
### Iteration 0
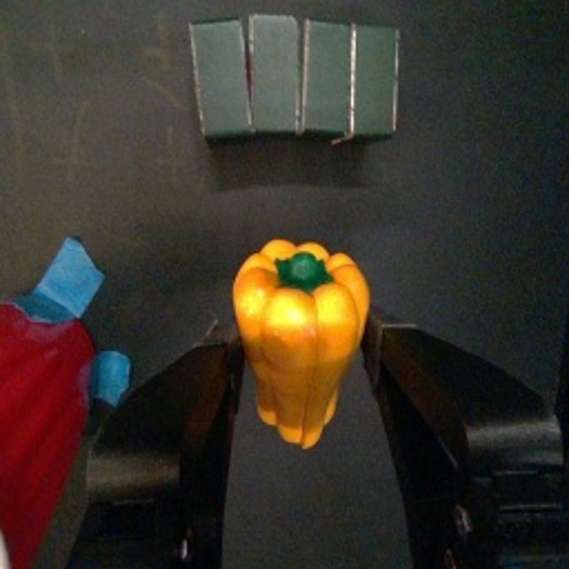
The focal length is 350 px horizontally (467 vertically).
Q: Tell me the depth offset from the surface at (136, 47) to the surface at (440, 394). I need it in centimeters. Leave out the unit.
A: -9.7
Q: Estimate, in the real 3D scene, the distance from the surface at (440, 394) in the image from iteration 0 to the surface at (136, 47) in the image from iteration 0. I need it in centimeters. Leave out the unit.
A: 18.7

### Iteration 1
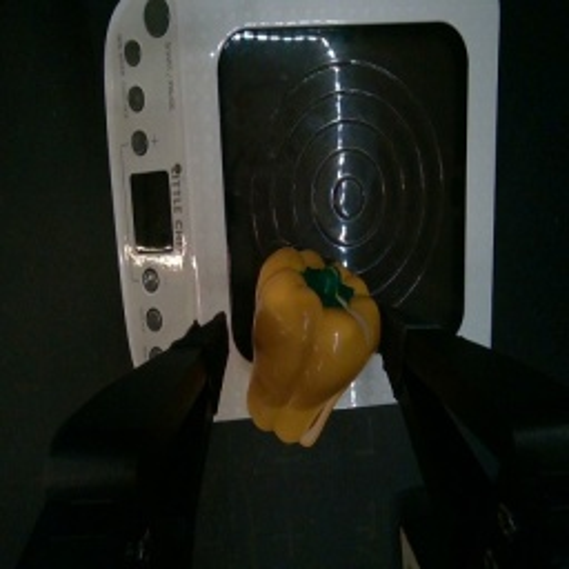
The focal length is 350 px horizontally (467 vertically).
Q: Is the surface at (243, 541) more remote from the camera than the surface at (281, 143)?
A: yep
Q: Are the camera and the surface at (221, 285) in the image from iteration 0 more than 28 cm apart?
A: nope

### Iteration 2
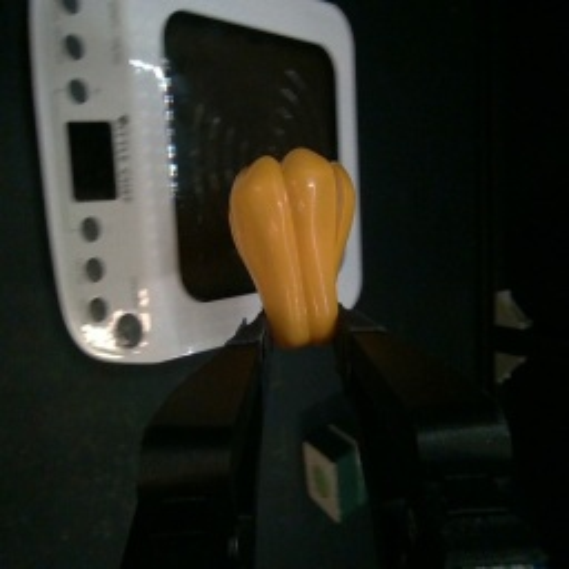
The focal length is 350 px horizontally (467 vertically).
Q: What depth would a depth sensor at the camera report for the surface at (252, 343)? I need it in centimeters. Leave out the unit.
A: 11.3
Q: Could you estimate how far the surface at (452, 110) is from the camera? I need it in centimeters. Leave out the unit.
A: 33.8
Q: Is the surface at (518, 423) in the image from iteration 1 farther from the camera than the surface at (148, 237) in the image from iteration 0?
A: nope
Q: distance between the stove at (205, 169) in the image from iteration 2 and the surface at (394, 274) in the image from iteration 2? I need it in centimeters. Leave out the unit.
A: 18.3
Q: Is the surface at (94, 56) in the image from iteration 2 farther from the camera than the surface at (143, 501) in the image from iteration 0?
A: yep
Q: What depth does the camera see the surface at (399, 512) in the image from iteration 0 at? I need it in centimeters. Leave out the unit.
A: 25.3
